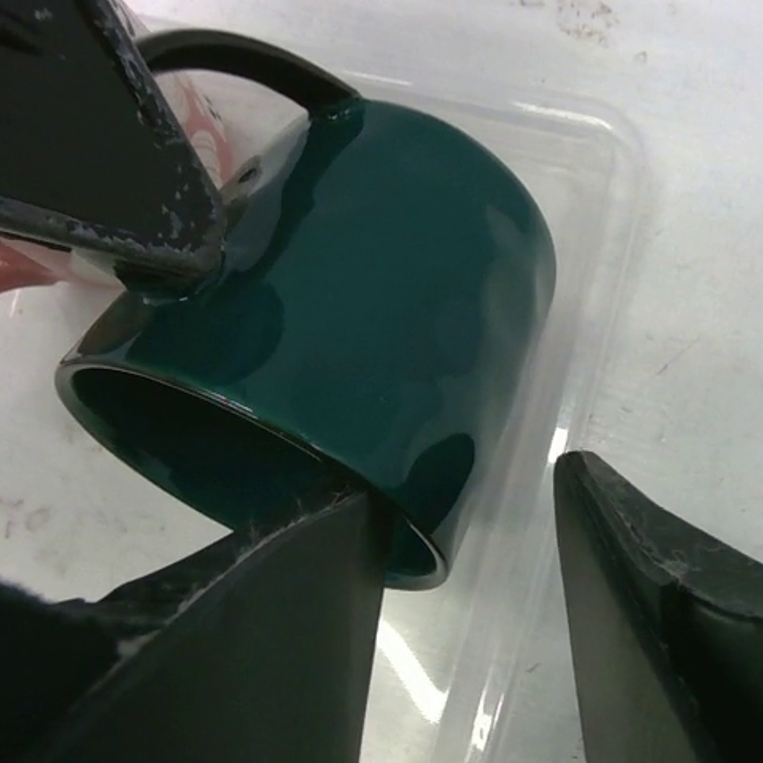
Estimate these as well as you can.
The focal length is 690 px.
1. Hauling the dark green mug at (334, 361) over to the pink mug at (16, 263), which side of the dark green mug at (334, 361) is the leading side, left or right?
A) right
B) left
B
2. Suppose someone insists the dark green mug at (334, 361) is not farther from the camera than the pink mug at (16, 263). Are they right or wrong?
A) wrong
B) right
B
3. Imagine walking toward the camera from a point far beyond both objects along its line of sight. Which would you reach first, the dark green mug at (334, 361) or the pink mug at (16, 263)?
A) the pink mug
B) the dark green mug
A
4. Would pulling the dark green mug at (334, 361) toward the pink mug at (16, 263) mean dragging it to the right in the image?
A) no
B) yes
A
